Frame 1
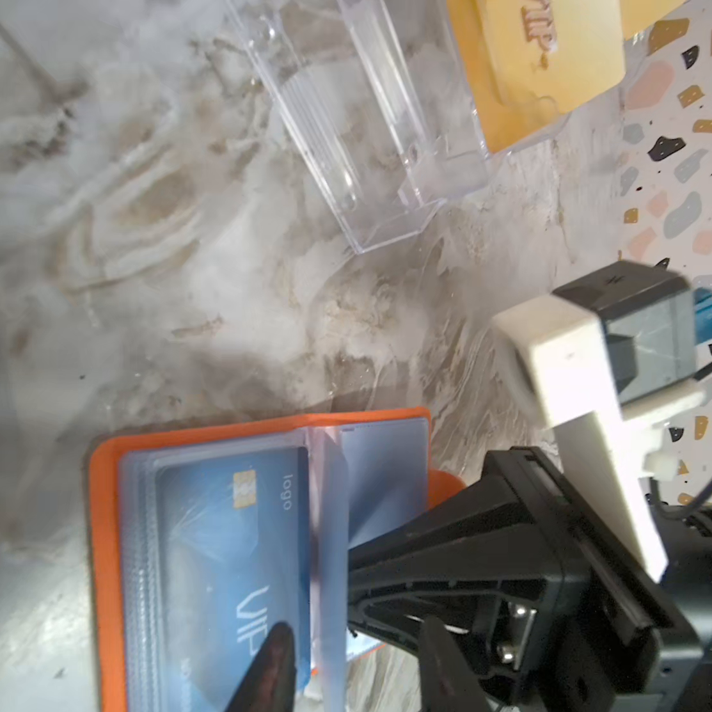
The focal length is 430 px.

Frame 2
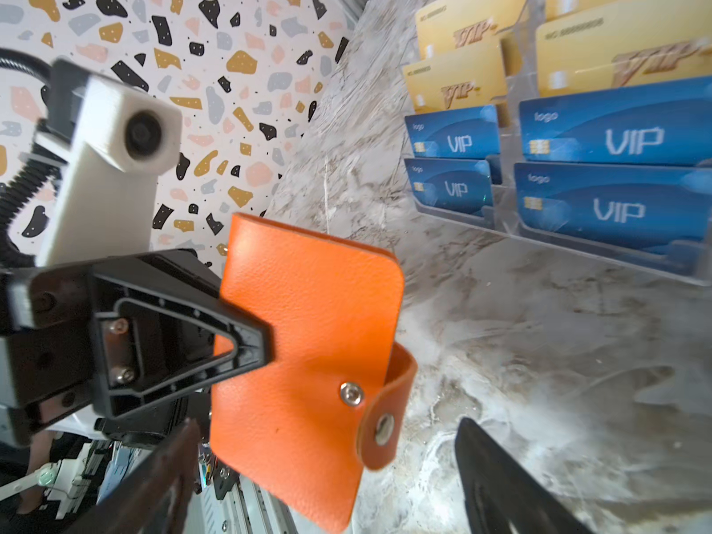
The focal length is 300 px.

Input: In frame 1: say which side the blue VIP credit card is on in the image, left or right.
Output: Left
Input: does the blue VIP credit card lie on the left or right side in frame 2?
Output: Right
